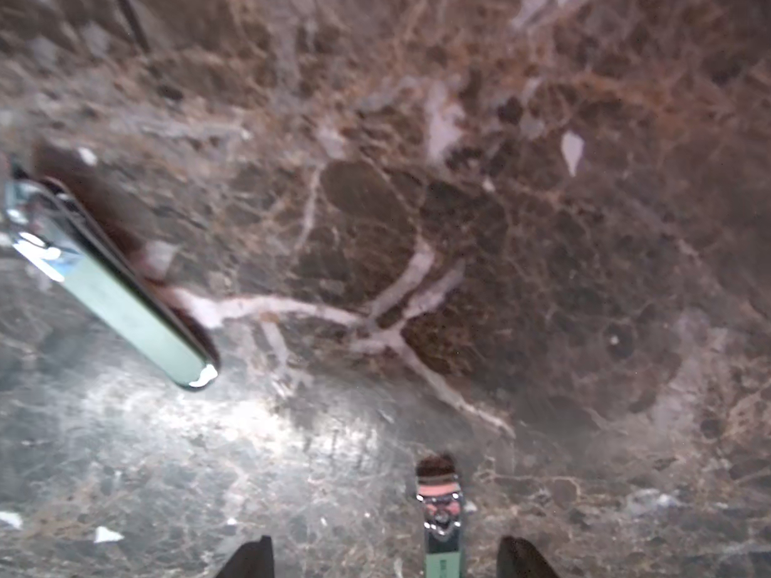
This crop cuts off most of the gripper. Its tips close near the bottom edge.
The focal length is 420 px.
**Question:** From where this photo was taken, how far away is the small angled metallic clipper seen at column 57, row 237?
A) 9 cm B) 2 cm C) 4 cm
**Answer:** A

**Question:** does the gripper need to shift left to line up with the small angled metallic clipper seen at column 57, row 237
A) Yes B) No
**Answer:** A

**Question:** In the image, to point at the small angled metallic clipper seen at column 57, row 237, up or down for the end effector?
A) down B) up
**Answer:** B

